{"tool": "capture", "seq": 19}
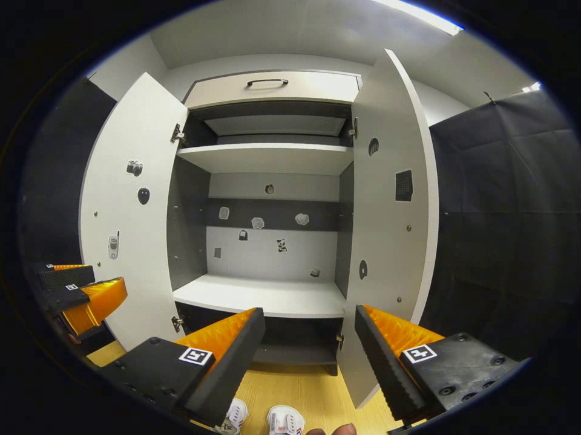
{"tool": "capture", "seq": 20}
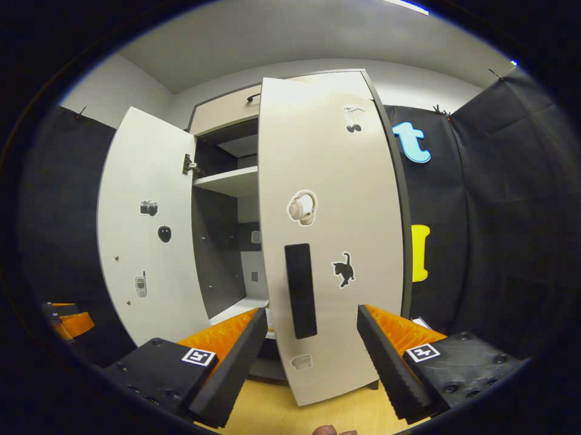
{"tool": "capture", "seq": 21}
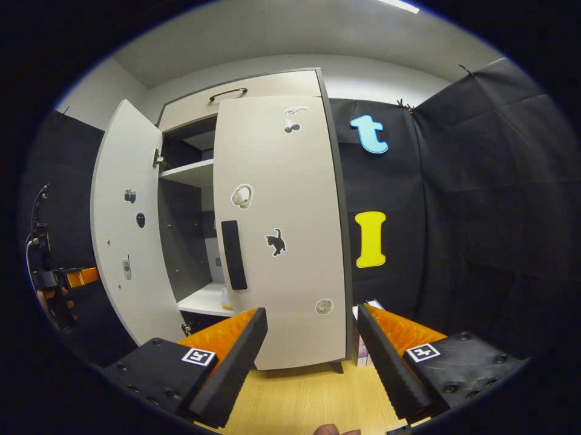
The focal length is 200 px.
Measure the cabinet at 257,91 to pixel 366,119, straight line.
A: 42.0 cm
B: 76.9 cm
B
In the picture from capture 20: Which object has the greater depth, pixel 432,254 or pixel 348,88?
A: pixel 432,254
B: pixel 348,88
A
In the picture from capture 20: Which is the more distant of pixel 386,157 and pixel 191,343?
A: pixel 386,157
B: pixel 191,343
A
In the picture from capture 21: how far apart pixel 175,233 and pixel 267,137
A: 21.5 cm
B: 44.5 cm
B
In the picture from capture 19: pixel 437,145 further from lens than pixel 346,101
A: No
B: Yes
B
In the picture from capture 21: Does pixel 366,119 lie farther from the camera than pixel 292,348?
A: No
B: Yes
B
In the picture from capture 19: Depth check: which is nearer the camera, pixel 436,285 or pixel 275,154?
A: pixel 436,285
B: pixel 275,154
B
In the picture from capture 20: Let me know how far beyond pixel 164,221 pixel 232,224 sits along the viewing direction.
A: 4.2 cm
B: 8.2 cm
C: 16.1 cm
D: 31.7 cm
D
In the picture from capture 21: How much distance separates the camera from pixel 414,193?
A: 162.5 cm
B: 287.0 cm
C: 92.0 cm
C
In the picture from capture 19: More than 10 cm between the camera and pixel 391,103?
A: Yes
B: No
A
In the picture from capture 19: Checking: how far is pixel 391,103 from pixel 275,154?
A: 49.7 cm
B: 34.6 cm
B
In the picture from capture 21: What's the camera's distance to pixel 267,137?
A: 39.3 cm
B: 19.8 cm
A
